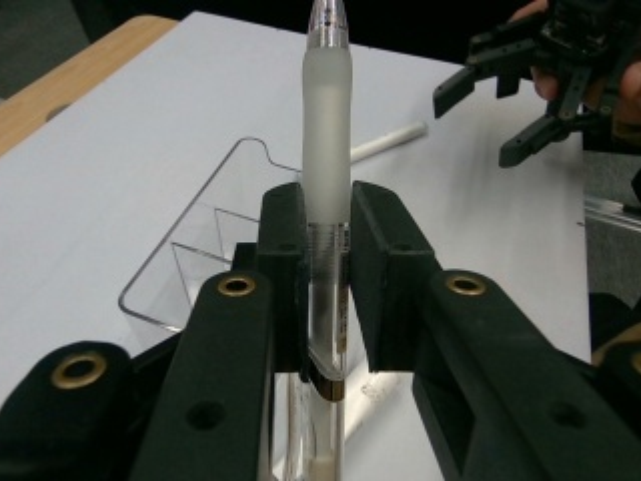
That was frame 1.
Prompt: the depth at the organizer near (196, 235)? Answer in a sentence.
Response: The estimated depth of the organizer near (196, 235) from the camera is 23.1 centimetres.

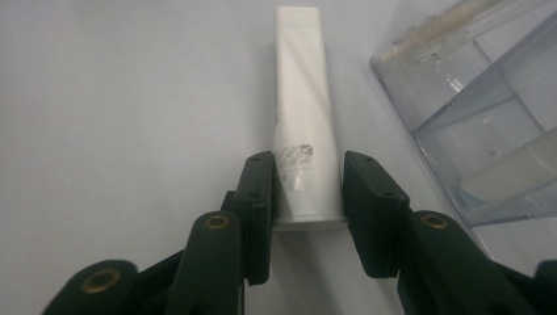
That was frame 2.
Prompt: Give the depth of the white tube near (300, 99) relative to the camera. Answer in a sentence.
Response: By my estimate, the white tube near (300, 99) is 10.3 centimetres from the camera.

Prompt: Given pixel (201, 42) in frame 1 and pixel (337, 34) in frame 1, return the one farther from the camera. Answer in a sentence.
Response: Comparing pixel (337, 34) in frame 1 and pixel (201, 42) in frame 1, the more distant object is pixel (201, 42) in frame 1.

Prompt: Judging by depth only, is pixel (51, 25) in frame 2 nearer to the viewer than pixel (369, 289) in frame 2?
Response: no

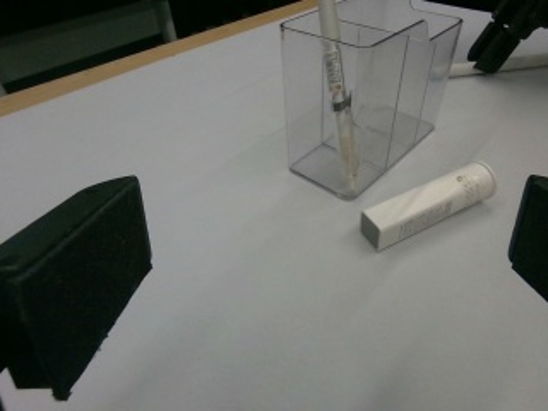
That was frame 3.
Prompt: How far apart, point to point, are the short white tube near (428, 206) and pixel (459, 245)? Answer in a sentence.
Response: The direct distance between the short white tube near (428, 206) and pixel (459, 245) works out to 3.1 centimetres.

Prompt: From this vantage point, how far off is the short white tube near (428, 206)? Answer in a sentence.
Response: Seen from the camera, the short white tube near (428, 206) lies at a depth of 21.2 centimetres.

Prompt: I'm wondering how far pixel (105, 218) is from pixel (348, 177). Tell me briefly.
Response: The distance from pixel (348, 177) to pixel (105, 218) is 18.2 centimetres.

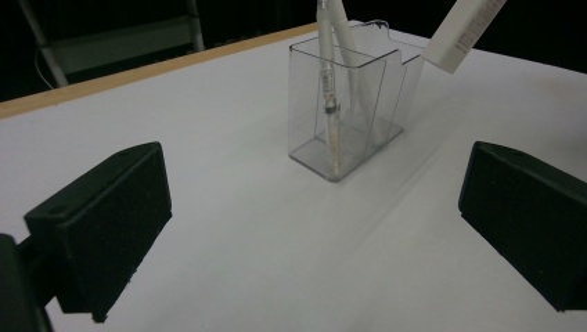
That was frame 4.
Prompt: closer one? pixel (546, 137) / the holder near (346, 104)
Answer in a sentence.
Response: Of the two, pixel (546, 137) and the holder near (346, 104), the one nearest the camera is the holder near (346, 104).

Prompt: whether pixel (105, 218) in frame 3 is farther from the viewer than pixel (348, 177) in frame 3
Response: no

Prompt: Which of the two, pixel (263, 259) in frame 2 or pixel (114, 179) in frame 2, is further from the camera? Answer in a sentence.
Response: Looking at pixel (263, 259) in frame 2 and pixel (114, 179) in frame 2, the one further back is pixel (114, 179) in frame 2.

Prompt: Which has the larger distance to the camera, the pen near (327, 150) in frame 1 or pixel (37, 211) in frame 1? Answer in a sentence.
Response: Comparing pixel (37, 211) in frame 1 and the pen near (327, 150) in frame 1, the more distant object is pixel (37, 211) in frame 1.

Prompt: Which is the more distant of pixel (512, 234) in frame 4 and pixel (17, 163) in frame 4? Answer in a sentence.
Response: Between pixel (512, 234) in frame 4 and pixel (17, 163) in frame 4, the more distant from the lens is pixel (17, 163) in frame 4.

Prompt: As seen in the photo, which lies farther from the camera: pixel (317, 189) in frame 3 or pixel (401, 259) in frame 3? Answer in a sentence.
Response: Given pixel (317, 189) in frame 3 and pixel (401, 259) in frame 3, the farther one from the lens is pixel (317, 189) in frame 3.

